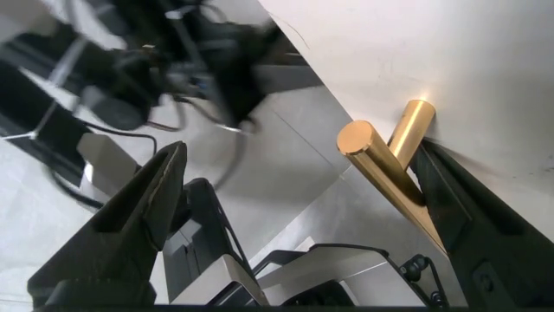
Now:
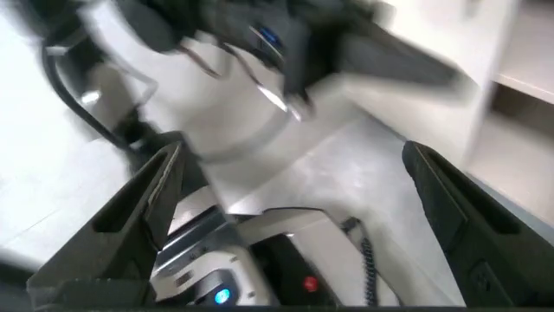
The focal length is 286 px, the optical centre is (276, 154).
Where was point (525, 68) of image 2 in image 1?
out of view
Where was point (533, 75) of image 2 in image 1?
out of view
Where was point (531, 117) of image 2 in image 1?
out of view
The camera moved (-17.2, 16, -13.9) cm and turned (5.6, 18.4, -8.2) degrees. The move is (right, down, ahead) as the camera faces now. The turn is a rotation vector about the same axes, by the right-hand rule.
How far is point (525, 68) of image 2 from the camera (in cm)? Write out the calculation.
Same point in image 1: out of view, so can't triangulate
Depth ≈ 49.8 cm
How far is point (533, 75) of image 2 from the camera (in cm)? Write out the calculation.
Same point in image 1: out of view, so can't triangulate
Depth ≈ 48.9 cm
